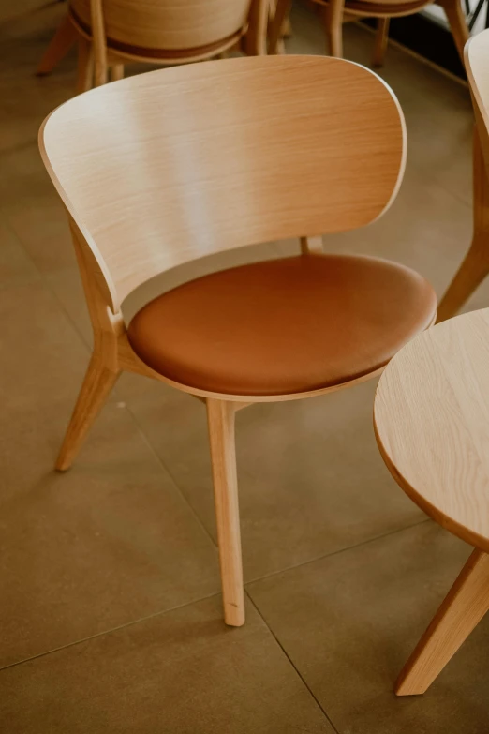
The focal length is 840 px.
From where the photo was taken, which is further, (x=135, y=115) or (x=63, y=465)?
(x=63, y=465)

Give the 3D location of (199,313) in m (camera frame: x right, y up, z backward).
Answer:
(-0.08, 0.09, -1.45)

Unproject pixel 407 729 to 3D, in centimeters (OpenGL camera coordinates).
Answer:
(26, -58, -135)

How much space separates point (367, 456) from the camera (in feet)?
6.09

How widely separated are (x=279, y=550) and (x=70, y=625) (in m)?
0.41

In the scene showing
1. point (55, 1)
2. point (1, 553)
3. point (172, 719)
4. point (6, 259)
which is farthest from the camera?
point (55, 1)

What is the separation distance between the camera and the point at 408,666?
53.7 inches

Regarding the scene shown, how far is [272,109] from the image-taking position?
1.58 meters

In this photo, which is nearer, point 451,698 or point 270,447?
point 451,698

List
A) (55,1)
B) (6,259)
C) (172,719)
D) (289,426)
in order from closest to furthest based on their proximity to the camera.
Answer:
1. (172,719)
2. (289,426)
3. (6,259)
4. (55,1)

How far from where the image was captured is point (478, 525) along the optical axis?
870mm

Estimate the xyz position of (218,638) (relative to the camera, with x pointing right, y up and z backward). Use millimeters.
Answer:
(-45, -478, -1485)

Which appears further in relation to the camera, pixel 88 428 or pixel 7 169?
pixel 7 169

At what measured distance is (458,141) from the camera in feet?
10.2

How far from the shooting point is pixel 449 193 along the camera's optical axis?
2.83m

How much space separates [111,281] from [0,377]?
84cm

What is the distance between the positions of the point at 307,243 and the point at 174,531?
2.07ft

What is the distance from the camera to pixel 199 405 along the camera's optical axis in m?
2.00

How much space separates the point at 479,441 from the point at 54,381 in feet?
4.30

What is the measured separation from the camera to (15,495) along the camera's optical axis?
69.1 inches

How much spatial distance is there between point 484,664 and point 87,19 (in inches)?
83.2

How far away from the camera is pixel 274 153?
5.25 feet

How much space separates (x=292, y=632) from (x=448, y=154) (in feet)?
6.84
